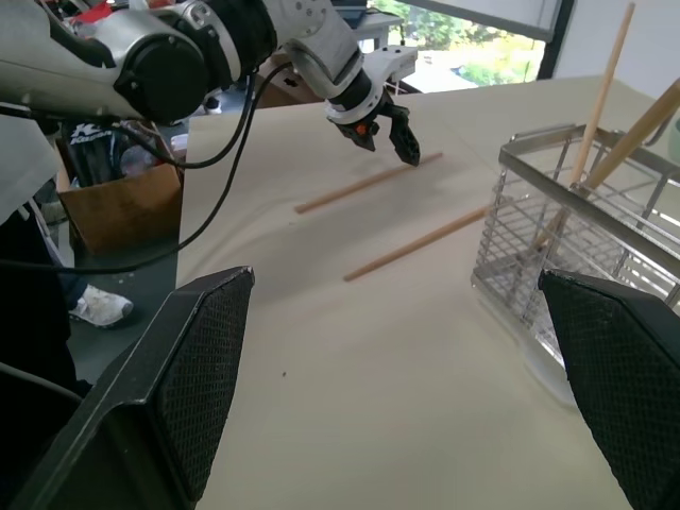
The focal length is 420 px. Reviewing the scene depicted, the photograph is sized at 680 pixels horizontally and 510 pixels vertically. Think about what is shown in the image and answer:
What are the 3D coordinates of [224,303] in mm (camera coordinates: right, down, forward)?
(-21, 10, 82)

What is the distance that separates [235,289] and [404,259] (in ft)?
1.055

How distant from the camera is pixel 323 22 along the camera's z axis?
366 millimetres

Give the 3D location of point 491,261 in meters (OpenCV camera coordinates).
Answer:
(0.130, 0.006, 0.346)

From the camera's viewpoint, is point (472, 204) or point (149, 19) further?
point (472, 204)

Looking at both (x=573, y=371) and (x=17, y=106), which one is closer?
(x=573, y=371)

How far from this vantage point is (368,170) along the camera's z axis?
20.72 inches

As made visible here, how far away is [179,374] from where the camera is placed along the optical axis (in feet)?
0.204

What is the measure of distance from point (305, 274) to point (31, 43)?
0.821ft

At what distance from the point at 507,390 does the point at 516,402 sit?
0.010 m

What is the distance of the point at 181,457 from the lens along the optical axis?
63mm

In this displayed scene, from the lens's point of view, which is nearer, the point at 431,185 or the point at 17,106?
the point at 17,106

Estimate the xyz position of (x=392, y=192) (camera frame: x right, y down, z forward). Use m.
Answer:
(0.067, -0.071, 0.487)

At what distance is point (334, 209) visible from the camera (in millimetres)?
462

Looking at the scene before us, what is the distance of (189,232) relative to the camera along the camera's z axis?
43.6 centimetres

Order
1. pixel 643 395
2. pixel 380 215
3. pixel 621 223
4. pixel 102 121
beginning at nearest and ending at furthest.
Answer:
pixel 643 395
pixel 621 223
pixel 102 121
pixel 380 215

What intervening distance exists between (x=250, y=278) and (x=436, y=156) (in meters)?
0.493

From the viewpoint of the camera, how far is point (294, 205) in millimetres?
468

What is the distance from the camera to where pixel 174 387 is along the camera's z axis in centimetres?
6.1

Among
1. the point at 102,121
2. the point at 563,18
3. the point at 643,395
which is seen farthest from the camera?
the point at 563,18

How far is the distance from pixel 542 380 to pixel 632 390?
0.255 m

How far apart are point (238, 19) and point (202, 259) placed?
0.690 feet

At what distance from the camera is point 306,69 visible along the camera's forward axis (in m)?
0.396
